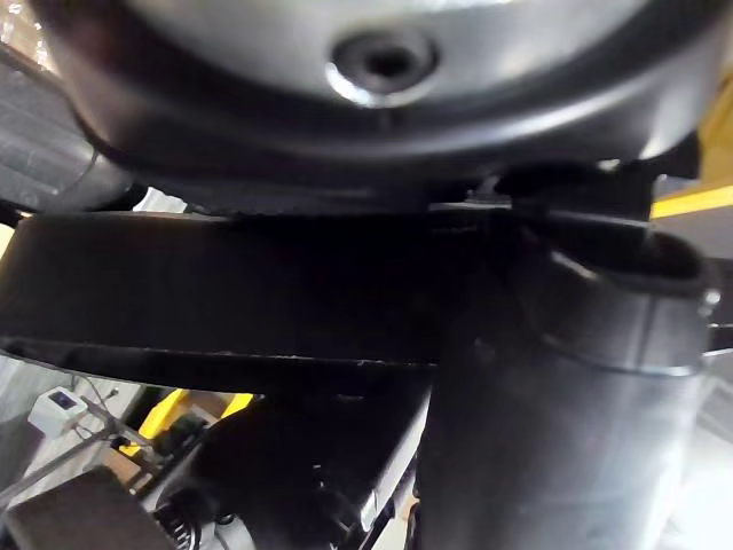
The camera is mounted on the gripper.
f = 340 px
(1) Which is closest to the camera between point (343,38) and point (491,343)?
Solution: Point (343,38), it seems.
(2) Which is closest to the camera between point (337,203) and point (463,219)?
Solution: Point (337,203), it seems.
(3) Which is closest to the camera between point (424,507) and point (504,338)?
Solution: Point (504,338), it seems.
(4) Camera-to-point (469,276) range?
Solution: It's roughly 2.9 in from the lens.
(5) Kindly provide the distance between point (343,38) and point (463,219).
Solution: About 2.8 in, straight-line.
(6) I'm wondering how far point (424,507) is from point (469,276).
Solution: It comes to 2.4 in.
